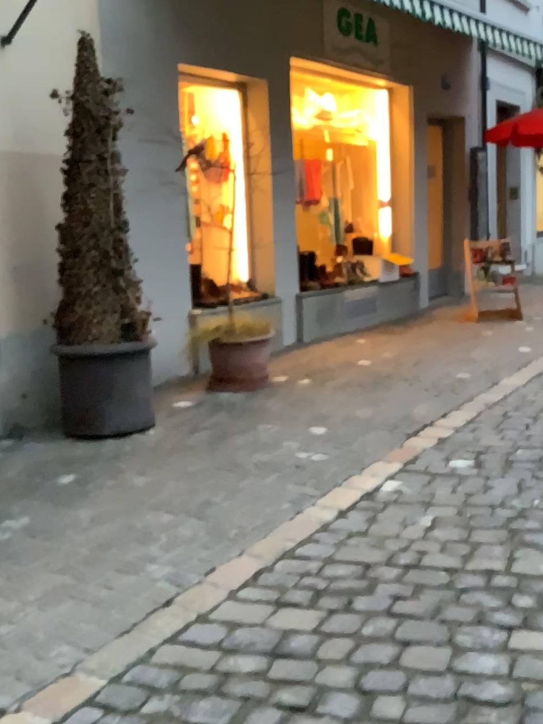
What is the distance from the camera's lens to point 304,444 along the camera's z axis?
4759 mm

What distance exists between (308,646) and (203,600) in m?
0.50

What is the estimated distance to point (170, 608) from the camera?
3.07 m

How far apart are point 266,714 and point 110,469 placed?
219cm

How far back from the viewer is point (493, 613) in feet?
9.30

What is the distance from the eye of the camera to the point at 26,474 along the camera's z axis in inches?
174

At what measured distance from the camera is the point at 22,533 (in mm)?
3716

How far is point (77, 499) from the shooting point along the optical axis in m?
4.06

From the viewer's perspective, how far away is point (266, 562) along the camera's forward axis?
3.40m

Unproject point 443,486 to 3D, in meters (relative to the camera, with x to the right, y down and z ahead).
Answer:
(0.77, 0.56, 4.07)

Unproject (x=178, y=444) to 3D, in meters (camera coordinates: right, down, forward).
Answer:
(-0.49, 0.43, 4.80)

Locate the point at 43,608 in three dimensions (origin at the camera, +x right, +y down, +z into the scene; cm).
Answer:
(-76, 82, 309)

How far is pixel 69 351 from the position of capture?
495cm

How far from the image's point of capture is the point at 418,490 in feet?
13.3
